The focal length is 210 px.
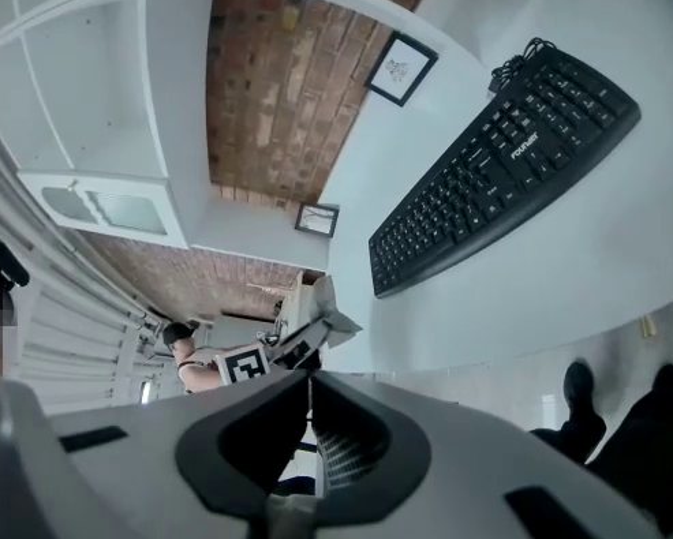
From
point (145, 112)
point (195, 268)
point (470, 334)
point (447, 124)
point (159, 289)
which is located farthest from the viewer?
point (159, 289)

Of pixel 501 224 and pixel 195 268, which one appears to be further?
pixel 195 268

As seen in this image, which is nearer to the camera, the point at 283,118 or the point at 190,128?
the point at 190,128

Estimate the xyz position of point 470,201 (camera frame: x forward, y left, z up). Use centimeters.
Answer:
(23.7, -17.0, 8.6)

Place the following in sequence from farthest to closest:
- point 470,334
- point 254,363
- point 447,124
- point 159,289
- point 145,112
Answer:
point 159,289
point 145,112
point 447,124
point 254,363
point 470,334

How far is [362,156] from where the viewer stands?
60.7cm

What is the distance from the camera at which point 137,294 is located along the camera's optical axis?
1.960 m

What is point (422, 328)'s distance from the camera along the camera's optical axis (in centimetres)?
30.3

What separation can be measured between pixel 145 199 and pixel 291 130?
0.499m

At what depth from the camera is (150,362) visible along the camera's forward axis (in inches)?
104.30

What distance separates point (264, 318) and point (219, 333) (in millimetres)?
651

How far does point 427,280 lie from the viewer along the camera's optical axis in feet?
1.028

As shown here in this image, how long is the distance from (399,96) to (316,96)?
23.9 centimetres

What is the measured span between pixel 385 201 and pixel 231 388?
1.555 ft

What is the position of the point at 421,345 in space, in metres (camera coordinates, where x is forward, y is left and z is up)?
(0.296, -0.130, -0.114)

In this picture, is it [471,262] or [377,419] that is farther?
[471,262]

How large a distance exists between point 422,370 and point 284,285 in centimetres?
151.7

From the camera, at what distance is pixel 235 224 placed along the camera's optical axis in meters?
0.719

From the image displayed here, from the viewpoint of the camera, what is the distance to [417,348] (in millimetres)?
303

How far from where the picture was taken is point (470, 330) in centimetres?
22.9

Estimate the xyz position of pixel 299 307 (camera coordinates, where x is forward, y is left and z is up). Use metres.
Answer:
(1.290, 0.233, -0.244)

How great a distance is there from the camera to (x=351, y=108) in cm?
54.0

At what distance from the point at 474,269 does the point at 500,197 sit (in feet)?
0.298
